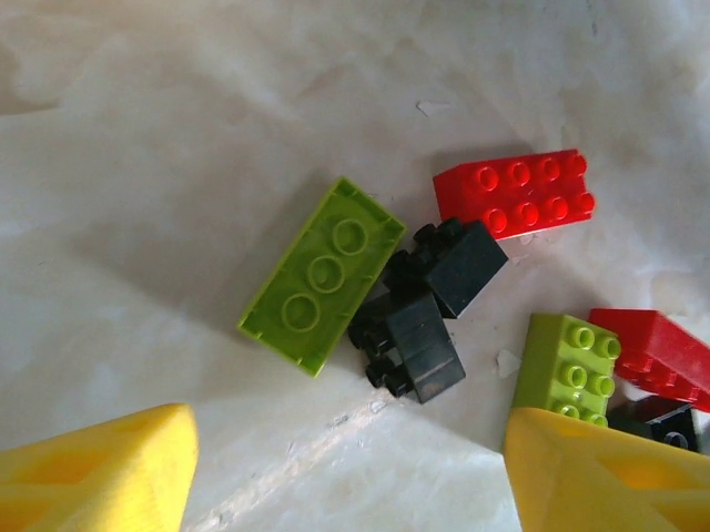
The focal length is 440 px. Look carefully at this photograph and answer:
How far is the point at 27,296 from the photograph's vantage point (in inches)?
5.12

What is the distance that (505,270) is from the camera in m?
0.193

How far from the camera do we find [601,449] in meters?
0.071

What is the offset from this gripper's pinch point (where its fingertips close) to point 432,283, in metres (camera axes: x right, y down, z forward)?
(0.027, -0.030, 0.050)

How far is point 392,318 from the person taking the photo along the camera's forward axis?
5.41 inches

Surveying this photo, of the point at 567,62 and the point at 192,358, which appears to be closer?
the point at 192,358

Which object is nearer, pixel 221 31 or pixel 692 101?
pixel 221 31

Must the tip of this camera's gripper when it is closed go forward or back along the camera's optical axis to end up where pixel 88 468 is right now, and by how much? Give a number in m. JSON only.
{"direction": "back", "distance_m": 0.023}

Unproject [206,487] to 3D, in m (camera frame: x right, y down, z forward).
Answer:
(-0.047, 0.073, 0.144)

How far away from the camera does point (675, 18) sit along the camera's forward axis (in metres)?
0.245

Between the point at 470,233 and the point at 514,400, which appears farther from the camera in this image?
the point at 514,400

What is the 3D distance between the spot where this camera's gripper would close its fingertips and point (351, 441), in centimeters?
7.5

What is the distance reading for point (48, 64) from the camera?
0.445ft

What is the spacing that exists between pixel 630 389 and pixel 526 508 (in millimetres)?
166

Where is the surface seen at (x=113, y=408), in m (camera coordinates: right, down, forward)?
(-0.074, 0.044, 0.136)

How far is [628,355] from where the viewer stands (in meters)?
0.185

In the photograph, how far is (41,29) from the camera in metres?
0.136

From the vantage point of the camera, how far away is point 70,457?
7.1 cm

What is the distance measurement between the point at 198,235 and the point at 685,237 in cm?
25.2

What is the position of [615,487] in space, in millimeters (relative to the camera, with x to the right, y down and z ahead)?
(38, 31, 61)

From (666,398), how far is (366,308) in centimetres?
15.6

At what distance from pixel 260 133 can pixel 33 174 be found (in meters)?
0.072

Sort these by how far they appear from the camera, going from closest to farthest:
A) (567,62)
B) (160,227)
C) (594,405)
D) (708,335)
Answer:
(160,227) < (594,405) < (567,62) < (708,335)

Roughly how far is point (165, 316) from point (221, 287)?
0.020 meters

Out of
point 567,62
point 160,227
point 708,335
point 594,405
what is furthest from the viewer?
point 708,335

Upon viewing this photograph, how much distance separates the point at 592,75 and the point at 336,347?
19.0cm

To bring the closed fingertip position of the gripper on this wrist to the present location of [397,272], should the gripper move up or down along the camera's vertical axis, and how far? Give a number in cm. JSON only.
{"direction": "up", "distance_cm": 3.3}
